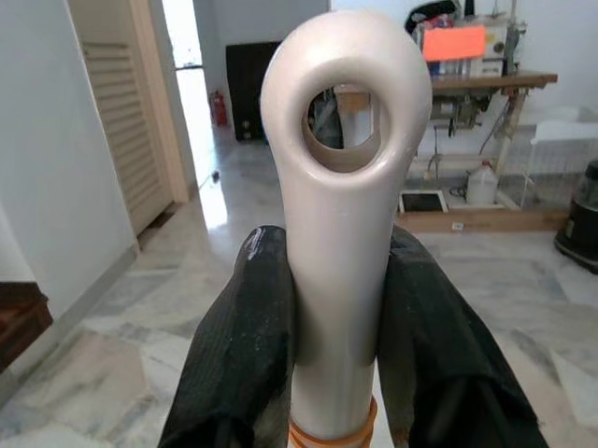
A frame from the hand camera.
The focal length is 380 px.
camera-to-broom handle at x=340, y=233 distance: 67 millimetres
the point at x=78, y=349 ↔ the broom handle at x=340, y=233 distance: 1343 millimetres
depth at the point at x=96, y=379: 1040 millimetres
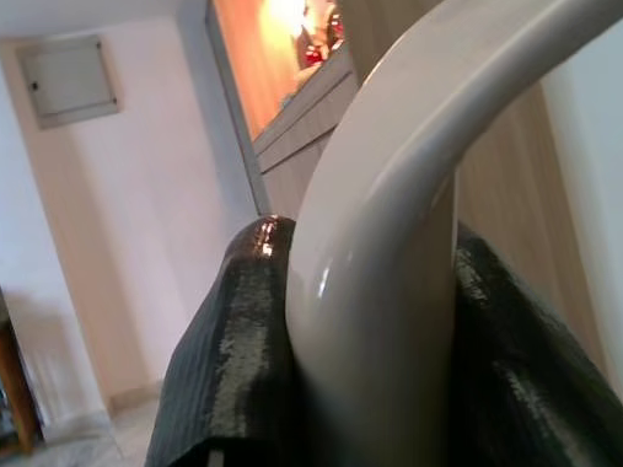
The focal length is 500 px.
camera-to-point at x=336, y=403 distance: 63 millimetres
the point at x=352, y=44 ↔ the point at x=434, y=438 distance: 1005 millimetres
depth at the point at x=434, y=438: 66 millimetres
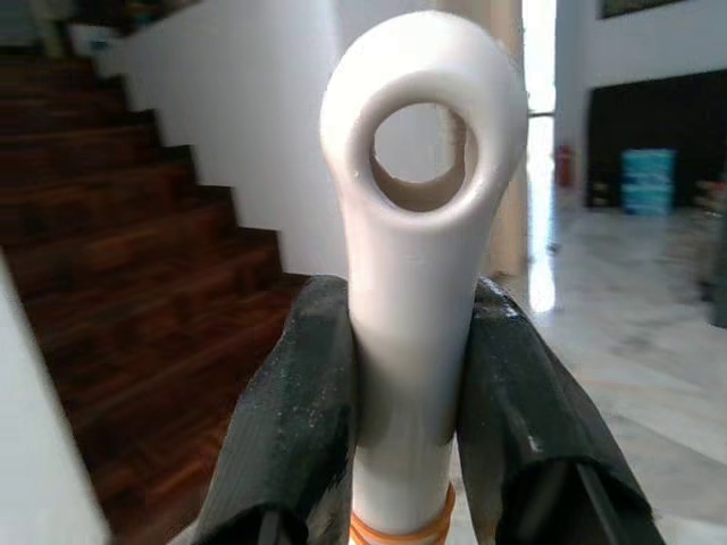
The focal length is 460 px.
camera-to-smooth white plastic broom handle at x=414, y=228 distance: 62 millimetres
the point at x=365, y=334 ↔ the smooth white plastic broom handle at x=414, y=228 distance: 20 millimetres
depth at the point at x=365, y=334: 73 millimetres
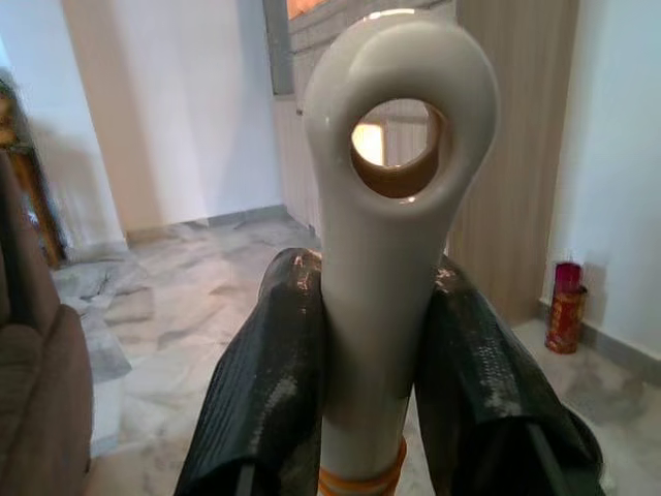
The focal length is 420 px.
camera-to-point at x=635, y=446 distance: 1016 millimetres
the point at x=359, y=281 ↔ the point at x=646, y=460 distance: 1261 millimetres
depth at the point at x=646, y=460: 975 millimetres
